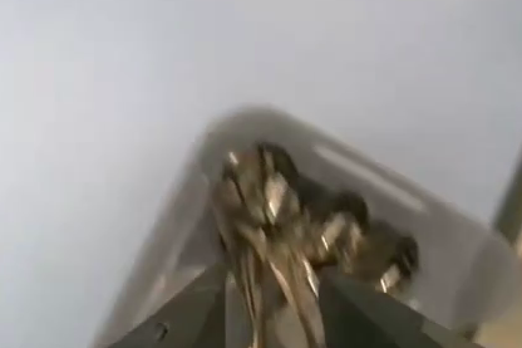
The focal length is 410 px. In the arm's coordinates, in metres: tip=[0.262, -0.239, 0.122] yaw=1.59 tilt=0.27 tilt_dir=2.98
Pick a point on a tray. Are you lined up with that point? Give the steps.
Tray: at (162, 253)
Going straight down, the gripper lands at: (249, 232)
Gap right in the picture ≈ -0.048 m
Gap up in the picture ≈ -0.015 m
Picture right, in the arm's axes = (cos(yaw), sin(yaw)) = (cos(1.59), sin(1.59)) = (-0.019, 1.000)
Picture up, in the arm's axes = (-sin(yaw), cos(yaw)) = (-1.000, -0.019)
Move = gap right × picture right + gap up × picture up = -0.048 × (-0.019, 1.000) + (-0.015) × (-1.000, -0.019) = (0.016, -0.048) m
New position = tip + move = (0.262, -0.239) + (0.016, -0.048) = (0.278, -0.287) m
Distance to move = √(0.016² + (-0.048)²) = 0.051 m
Lined up (within 0.02 m)? 0.051 ≥ 0.02, so no
